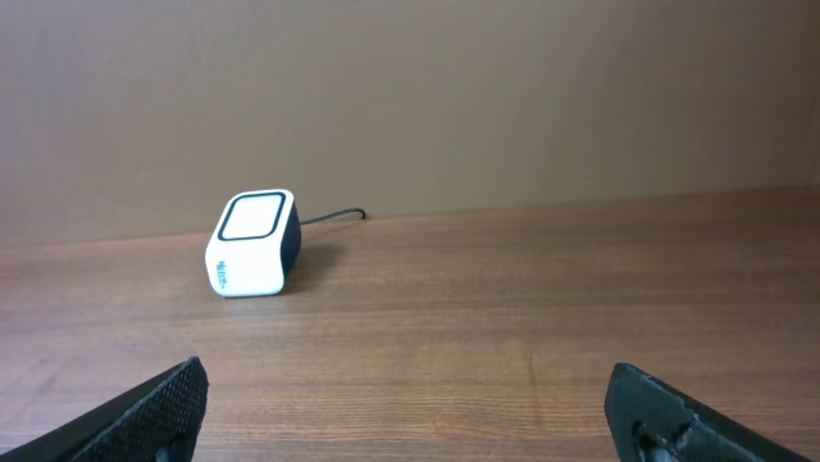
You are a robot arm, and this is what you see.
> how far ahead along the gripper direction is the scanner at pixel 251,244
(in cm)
Around 34.4 centimeters to go.
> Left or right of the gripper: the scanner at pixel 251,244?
Left for the scanner at pixel 251,244.
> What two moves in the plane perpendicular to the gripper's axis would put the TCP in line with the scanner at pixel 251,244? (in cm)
It's 17.6 centimeters left and 13.8 centimeters down.
